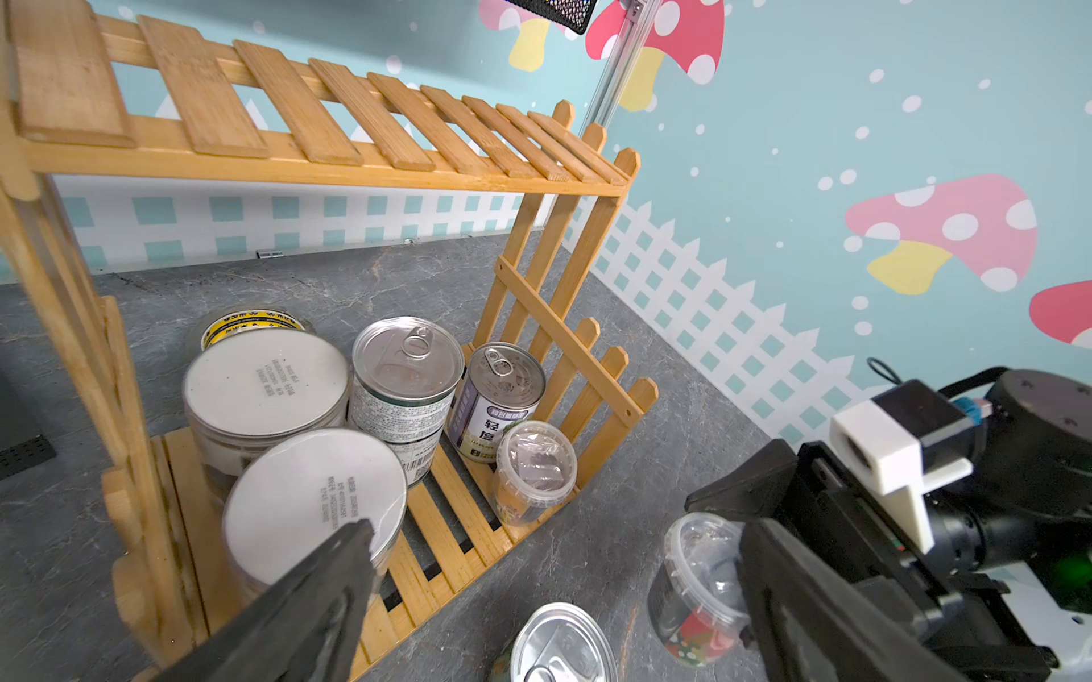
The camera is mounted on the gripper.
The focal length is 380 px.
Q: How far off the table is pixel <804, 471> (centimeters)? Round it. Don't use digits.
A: twenty centimetres
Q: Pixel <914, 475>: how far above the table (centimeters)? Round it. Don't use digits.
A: twenty-six centimetres
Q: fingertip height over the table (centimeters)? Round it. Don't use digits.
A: twenty-five centimetres
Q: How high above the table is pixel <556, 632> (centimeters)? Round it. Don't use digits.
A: six centimetres
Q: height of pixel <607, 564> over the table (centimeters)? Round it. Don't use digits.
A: zero centimetres
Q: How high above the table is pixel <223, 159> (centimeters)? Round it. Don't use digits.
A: twenty-seven centimetres
